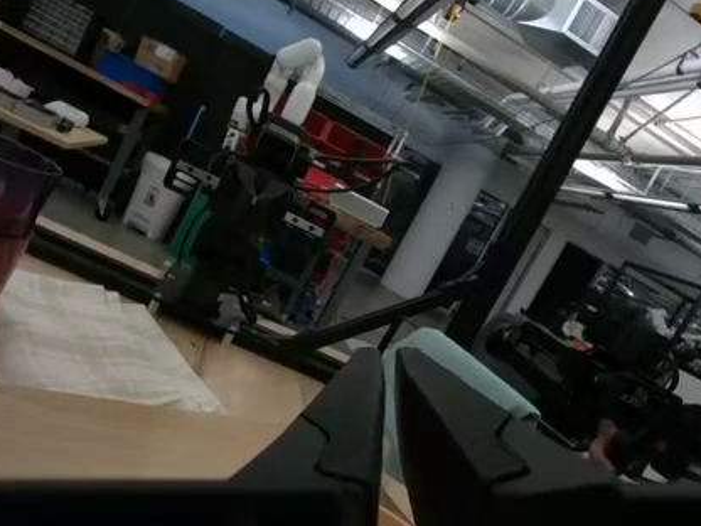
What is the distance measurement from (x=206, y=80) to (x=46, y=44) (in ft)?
4.301

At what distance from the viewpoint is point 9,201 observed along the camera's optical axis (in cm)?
38.4

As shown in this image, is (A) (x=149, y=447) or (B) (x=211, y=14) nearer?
(A) (x=149, y=447)

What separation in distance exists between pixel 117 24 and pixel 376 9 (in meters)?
2.199

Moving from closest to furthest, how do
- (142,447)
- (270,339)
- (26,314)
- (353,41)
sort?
(142,447), (26,314), (270,339), (353,41)

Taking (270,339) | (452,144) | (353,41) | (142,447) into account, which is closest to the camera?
(142,447)

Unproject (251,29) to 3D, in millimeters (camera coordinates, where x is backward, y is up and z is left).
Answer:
(-4883, 2066, 877)

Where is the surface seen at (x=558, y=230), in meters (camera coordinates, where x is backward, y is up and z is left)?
(-5.140, 0.303, -1.943)

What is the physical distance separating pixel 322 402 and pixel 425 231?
5.574 meters

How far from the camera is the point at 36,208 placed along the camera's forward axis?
40.6 centimetres

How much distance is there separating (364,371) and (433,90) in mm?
5661

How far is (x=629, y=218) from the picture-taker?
5014 mm

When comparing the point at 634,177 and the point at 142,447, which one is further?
the point at 634,177

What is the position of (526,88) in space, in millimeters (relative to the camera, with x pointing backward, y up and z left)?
(-4766, 1499, -1514)

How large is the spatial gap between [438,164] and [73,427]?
5.421 m

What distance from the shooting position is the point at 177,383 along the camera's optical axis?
526 mm

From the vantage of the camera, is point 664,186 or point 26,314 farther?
point 664,186

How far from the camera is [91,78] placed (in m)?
4.598

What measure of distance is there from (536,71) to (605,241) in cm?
166.3

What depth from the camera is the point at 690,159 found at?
428.5cm

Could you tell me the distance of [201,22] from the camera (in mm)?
4771

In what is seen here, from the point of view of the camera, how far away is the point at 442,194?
5576 millimetres

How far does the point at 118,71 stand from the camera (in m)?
4.627
